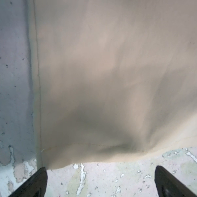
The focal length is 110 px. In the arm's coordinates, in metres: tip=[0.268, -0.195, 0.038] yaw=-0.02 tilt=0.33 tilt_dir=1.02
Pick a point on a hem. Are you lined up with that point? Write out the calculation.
Hem: pixel (78, 153)
Spot straight below the gripper: (95, 150)
Gap right in the picture: about -0.018 m
Gap up in the picture: about -0.002 m
Picture right, in the arm's axes = (cos(yaw), sin(yaw)) = (cos(-0.02), sin(-0.02)) = (1.000, -0.020)
Picture up, in the arm's axes = (-sin(yaw), cos(yaw)) = (0.020, 1.000)
Move = gap right * picture right + gap up * picture up = -0.018 * (1.000, -0.020) + (-0.002) * (0.020, 1.000) = (-0.018, -0.002) m
Goal = tip + move = (0.268, -0.195) + (-0.018, -0.002) = (0.250, -0.197) m
Length of the move = sqrt((-0.018)^2 + (-0.002)^2) = 0.018 m
Lined up (within 0.02 m)? 0.018 < 0.02, so yes
